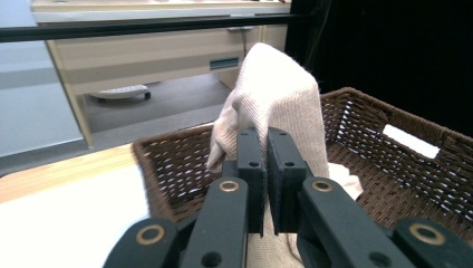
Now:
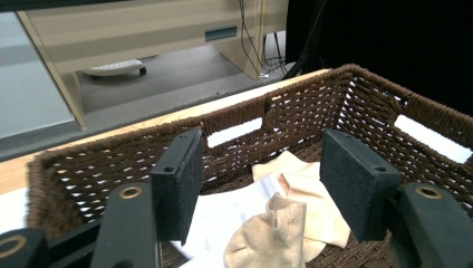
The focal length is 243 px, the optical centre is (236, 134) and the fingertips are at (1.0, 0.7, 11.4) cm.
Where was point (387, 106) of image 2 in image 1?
[377, 118]
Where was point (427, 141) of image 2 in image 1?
[408, 143]
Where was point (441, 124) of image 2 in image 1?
[416, 129]
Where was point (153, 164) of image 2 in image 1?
[204, 156]
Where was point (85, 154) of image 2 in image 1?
[165, 141]
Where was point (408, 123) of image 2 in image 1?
[393, 130]
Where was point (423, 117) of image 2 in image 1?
[403, 125]
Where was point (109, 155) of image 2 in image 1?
[179, 144]
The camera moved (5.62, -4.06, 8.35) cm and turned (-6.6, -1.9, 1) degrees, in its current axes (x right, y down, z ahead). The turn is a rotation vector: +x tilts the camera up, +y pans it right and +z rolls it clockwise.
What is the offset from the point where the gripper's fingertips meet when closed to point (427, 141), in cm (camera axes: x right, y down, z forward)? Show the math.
Same point in image 1: (408, 143)
Lens distortion: small
With the camera's turn undone = (408, 143) rotated by (6.6, 1.9, -1) degrees = (421, 112)
Parallax in y = 112 - 141 = -29 px
Pixels from centre = 112 - 134 = -22 px
Depth = (focal length * move down - pixels from centre * move ahead) / parallax = (243 * (-4.06) - (-22) * 8.35) / (-29) = (-986.58 - (-183.7)) / (-29) = -802.88 / (-29) = 27.7 cm
Right of the camera ~ 22.0 cm
Down from the camera ~ 0.8 cm
From the fingertips = (right, down, depth) - fingertips = (22.0, 0.8, 27.7) - (1.0, 0.7, 11.4) = (21.0, 0.1, 16.3) cm
If I closed now, would that point be between the fingertips? no
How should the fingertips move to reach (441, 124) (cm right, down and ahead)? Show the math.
Same point in image 1: (416, 129)
Lens distortion: small
With the camera's turn undone = (416, 129) rotated by (6.6, 1.9, -1) degrees = (430, 97)
Parallax in y = 97 - 124 = -27 px
Pixels from centre = 97 - 134 = -37 px
Depth = (focal length * move down - pixels from centre * move ahead) / parallax = (243 * (-4.06) - (-37) * 8.35) / (-27) = (-986.58 - (-308.95)) / (-27) = -677.63 / (-27) = 25.1 cm
Right of the camera ~ 21.4 cm
Down from the camera ~ -1.0 cm
From the fingertips = (right, down, depth) - fingertips = (21.4, -1.0, 25.1) - (1.0, 0.7, 11.4) = (20.4, -1.7, 13.7) cm
If I closed now, would that point be between the fingertips? no
